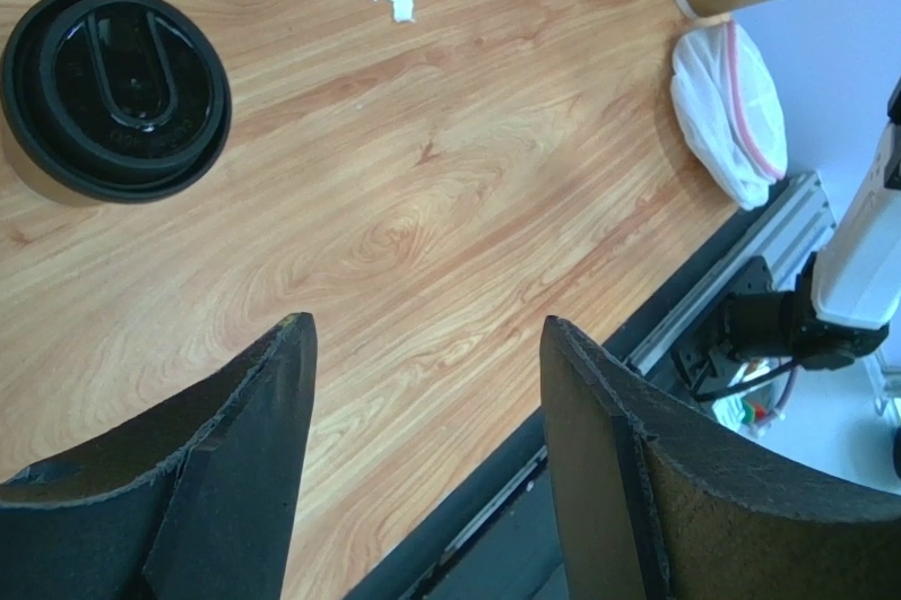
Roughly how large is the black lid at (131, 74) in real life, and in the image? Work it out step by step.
True span ≈ 8.3 cm
Edge pixels: (45, 170), (184, 17)
Apparent span = √((184 − 45)² + (170 − 17)²) = 207 px
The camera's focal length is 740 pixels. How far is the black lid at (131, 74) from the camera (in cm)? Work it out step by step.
Distance = focal length × true span ÷ apparent span = 740 × 8.3 ÷ 207 = 29.7 cm
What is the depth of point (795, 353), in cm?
64.0
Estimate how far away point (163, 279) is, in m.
0.38
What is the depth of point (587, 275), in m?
0.60
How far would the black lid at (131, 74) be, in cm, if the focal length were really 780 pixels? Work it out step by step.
Distance = focal length × true span ÷ apparent span = 780 × 8.3 ÷ 207 = 31.3 cm
